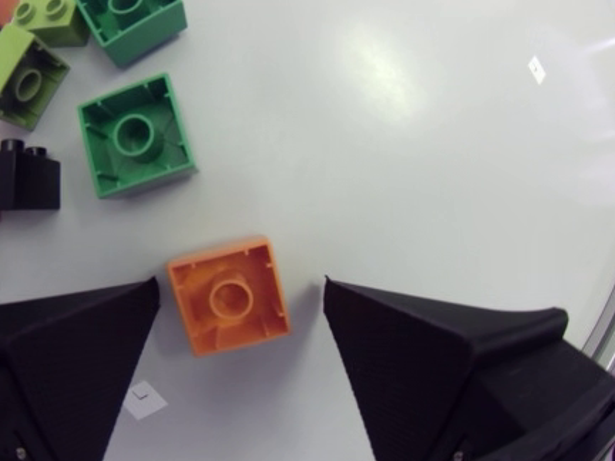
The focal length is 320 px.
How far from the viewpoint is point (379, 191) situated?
0.413 ft

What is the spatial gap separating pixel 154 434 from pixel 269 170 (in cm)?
12.5

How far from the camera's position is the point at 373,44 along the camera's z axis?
12.2 centimetres

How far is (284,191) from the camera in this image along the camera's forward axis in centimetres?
11.6

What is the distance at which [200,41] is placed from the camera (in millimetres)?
104

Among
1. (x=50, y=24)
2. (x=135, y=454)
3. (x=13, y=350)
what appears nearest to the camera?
(x=13, y=350)

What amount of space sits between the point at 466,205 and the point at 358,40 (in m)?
0.087

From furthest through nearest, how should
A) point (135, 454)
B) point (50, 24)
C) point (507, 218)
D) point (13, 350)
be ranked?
point (507, 218) > point (135, 454) > point (50, 24) > point (13, 350)

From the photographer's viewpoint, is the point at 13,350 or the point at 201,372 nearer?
the point at 13,350

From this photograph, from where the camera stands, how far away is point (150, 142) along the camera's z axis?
8.4 cm

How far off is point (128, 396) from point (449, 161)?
171 millimetres

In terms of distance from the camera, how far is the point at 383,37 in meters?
0.123

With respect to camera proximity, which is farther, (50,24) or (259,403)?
(259,403)

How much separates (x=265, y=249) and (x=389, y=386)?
5.3 cm

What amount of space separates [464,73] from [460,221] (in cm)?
7.3

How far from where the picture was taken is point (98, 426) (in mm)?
57

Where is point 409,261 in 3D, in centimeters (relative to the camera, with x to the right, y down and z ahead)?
(4.3, 1.3, 13.2)

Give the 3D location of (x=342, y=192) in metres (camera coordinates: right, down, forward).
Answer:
(0.013, -0.014, 0.122)

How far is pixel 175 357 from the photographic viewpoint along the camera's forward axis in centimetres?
11.1

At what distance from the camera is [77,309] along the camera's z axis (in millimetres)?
53

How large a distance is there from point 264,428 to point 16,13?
0.668 feet

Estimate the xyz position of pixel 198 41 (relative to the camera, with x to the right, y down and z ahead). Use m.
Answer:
(-0.039, -0.073, 0.104)

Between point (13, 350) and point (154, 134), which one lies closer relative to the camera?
point (13, 350)
